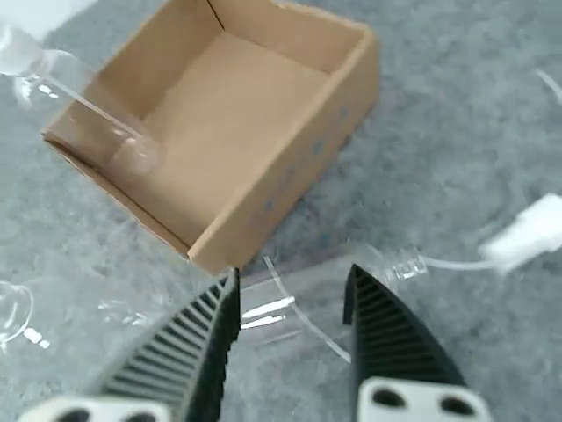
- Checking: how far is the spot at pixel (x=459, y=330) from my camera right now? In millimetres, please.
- 188 millimetres
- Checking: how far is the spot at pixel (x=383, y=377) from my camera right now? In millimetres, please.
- 79 millimetres
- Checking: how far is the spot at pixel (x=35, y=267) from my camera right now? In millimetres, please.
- 295 millimetres
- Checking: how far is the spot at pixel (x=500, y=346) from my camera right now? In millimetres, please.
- 180 millimetres
